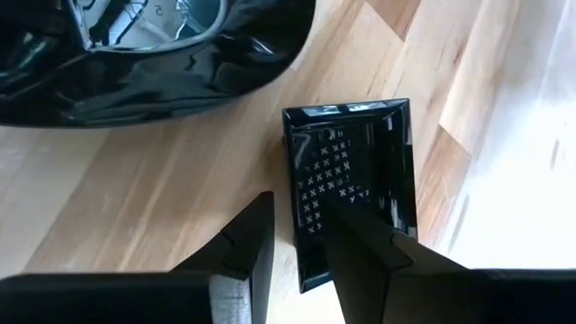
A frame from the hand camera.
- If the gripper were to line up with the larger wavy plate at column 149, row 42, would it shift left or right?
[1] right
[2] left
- 2
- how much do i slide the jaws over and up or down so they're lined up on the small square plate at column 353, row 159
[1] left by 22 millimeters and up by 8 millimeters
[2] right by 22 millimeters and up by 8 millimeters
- 2
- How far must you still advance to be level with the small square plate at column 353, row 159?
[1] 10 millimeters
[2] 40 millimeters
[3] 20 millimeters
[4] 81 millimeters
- 3
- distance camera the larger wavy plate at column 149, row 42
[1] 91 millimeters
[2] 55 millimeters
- 1
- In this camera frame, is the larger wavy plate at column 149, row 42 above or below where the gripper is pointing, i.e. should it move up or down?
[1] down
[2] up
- 2
